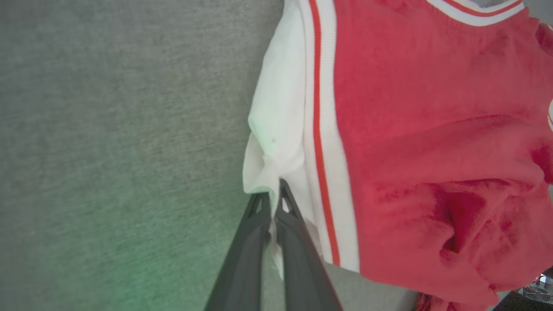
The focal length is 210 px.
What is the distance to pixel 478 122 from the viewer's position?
0.503 ft

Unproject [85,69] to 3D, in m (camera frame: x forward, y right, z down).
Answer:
(0.081, -0.075, -0.032)

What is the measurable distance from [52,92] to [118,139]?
2.9cm

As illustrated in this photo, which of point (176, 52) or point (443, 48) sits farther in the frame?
point (443, 48)

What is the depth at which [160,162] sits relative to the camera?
0.09 metres

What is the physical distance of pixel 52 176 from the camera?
7.9 centimetres

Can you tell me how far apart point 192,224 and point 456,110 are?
182mm

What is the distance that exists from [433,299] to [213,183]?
0.20 metres

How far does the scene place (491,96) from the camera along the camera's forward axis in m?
0.15

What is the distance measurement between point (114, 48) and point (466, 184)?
0.22 metres

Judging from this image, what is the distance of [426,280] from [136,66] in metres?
0.21

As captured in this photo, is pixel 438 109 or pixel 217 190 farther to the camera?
pixel 438 109

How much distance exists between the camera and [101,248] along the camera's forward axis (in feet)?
0.28

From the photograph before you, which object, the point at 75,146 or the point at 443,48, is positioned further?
the point at 443,48

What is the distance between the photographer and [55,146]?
3.11 inches

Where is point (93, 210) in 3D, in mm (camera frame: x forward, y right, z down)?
(84, -74, 25)

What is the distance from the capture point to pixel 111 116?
85mm

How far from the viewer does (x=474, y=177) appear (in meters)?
0.14

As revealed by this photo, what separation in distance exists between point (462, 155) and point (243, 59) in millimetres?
156

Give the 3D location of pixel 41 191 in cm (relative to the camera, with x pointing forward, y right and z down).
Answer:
(7.8, -9.1, 1.6)

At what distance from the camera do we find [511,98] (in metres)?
0.16
